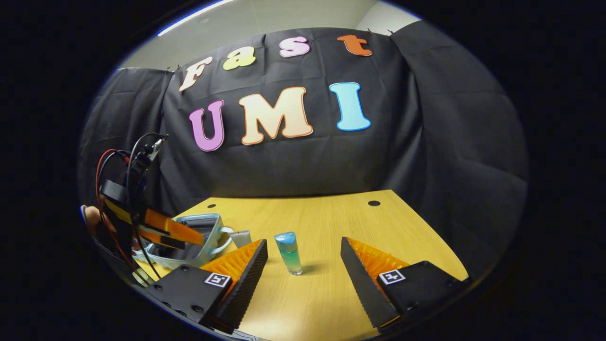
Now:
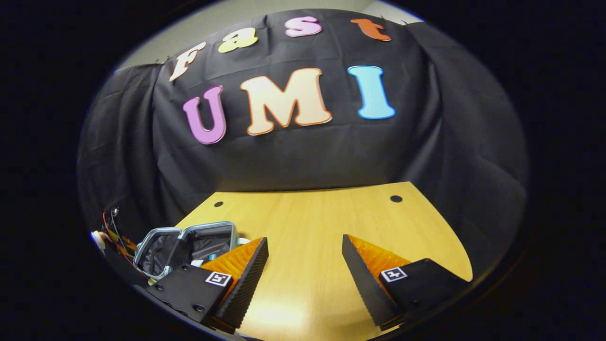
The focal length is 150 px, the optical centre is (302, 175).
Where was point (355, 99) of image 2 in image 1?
[335, 113]
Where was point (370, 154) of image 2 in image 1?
[350, 162]
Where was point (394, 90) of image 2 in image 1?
[370, 103]
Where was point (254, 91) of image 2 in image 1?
[250, 106]
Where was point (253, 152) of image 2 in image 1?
[245, 160]
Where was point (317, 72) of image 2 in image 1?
[302, 91]
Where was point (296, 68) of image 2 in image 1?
[285, 87]
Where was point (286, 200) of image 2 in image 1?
[271, 204]
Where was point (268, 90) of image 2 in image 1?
[260, 106]
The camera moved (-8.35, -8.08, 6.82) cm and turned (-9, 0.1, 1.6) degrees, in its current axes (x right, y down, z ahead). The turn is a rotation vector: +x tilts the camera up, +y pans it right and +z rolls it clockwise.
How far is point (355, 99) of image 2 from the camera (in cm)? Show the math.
Same point in image 1: (335, 113)
Lens distortion: too large to triangulate
Depth ≈ 55.0 cm
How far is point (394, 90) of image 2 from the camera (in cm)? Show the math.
Same point in image 1: (370, 103)
Lens distortion: too large to triangulate
Depth ≈ 49.6 cm
